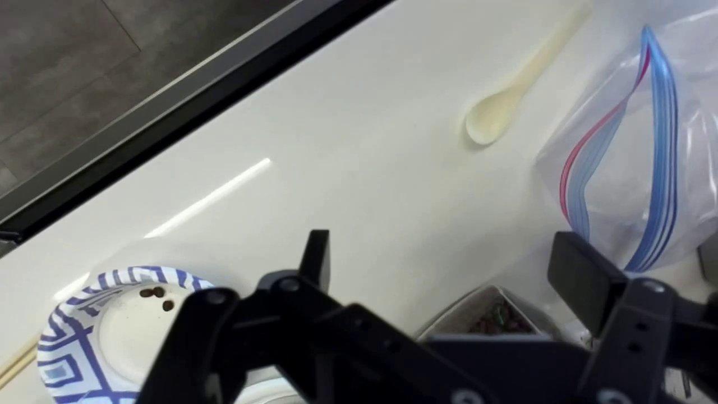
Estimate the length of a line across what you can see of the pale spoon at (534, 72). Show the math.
Actual size ≈ 12.5 cm
Edge pixels: (470, 138), (576, 31)
Size in the image = √((576 - 470)² + (138 - 31)²) = 151 px
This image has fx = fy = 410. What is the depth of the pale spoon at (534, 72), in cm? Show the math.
Distance = focal length × actual size / size in the image = 410 × 12.5 / 151 = 33.9 cm
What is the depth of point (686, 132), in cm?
30.3
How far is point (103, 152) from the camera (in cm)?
35.0
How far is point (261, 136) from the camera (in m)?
0.33
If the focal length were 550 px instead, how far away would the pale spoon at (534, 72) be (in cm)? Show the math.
Distance = focal length × actual size / size in the image = 550 × 12.5 / 151 = 45.5 cm
